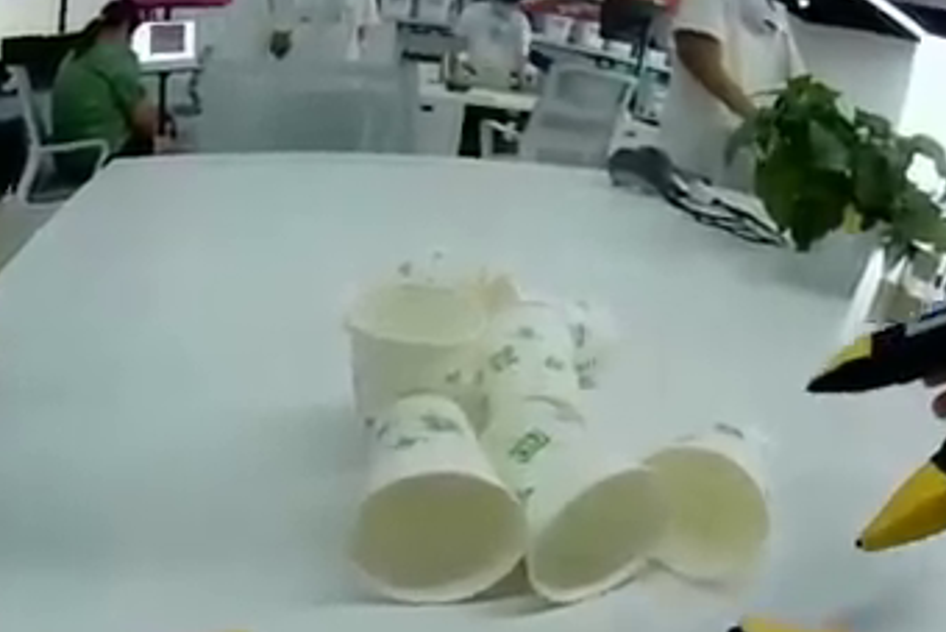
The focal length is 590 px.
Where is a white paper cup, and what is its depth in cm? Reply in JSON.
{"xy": [441, 527], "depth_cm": 23.1}
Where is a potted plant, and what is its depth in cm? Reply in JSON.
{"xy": [830, 160], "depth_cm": 67.0}
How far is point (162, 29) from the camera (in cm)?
221.5
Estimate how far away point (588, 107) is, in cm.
237.2
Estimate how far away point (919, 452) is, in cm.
42.0
